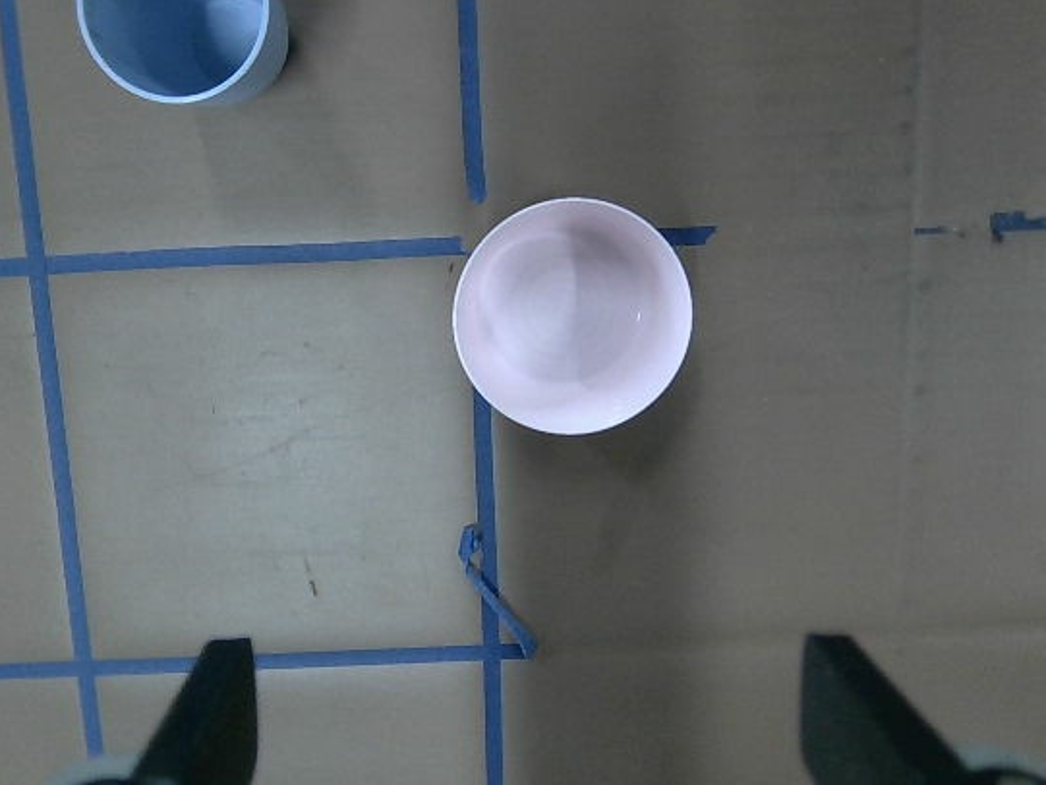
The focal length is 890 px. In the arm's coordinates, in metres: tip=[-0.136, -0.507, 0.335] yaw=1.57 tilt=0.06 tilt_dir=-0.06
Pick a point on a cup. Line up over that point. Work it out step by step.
Cup: at (180, 12)
Spot straight below the gripper: (488, 331)
Offset right in the image ≈ -0.153 m
Offset up in the image ≈ 0.167 m
Image right, in the arm's axes = (cos(yaw), sin(yaw)) = (cos(1.57), sin(1.57)) = (0.001, 1.000)
Image up, in the arm's axes = (-sin(yaw), cos(yaw)) = (-1.000, 0.001)
Move = offset right * image right + offset up * image up = -0.153 * (0.001, 1.000) + 0.167 * (-1.000, 0.001) = (-0.167, -0.153) m
New position = tip + move = (-0.136, -0.507) + (-0.167, -0.153) = (-0.303, -0.660) m
Length of the move = sqrt((-0.167)^2 + (-0.153)^2) = 0.226 m
Lined up before moving (within 0.02 m)? 0.226 >= 0.02, so no
